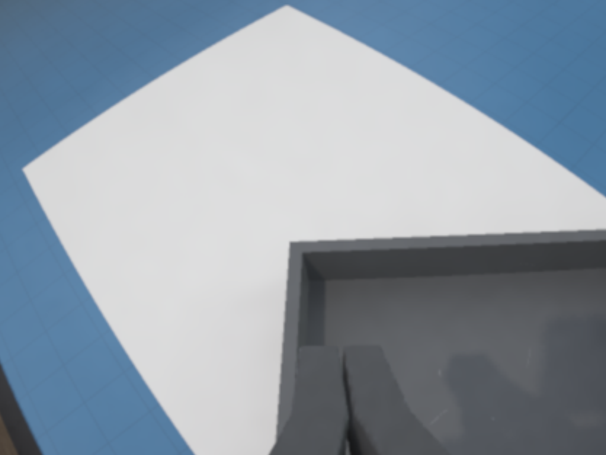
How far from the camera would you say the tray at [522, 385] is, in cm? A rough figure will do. 24 cm
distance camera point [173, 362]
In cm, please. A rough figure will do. 27 cm
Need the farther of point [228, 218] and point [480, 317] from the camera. Point [228, 218]
